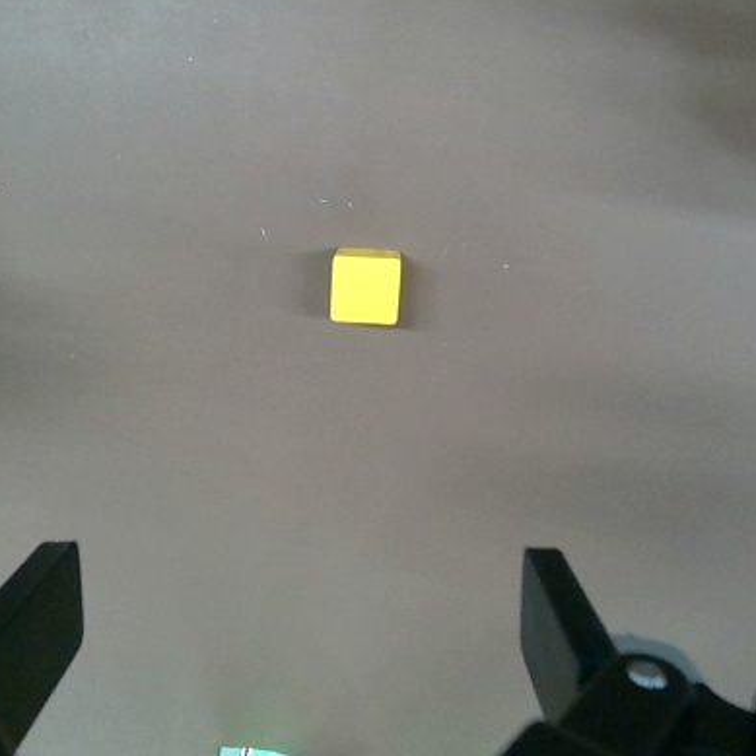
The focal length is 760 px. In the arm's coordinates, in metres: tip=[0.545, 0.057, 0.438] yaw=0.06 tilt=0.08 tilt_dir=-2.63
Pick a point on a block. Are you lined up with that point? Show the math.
Block: pixel (366, 284)
Going straight down, the gripper lands at: (377, 293)
Gap right in the picture ≈ -0.008 m
Gap up in the picture ≈ 0.006 m
Picture right, in the arm's axes = (cos(yaw), sin(yaw)) = (cos(0.06), sin(0.06)) = (0.998, 0.060)
Picture up, in the arm's axes = (-sin(yaw), cos(yaw)) = (-0.060, 0.998)
Move = gap right × picture right + gap up × picture up = -0.008 × (0.998, 0.060) + 0.006 × (-0.060, 0.998) = (-0.008, 0.006) m
Goal = tip + move = (0.545, 0.057) + (-0.008, 0.006) = (0.537, 0.063) m
Distance to move = √((-0.008)² + 0.006²) = 0.010 m
Lined up (within 0.02 m)? 0.010 < 0.02, so yes
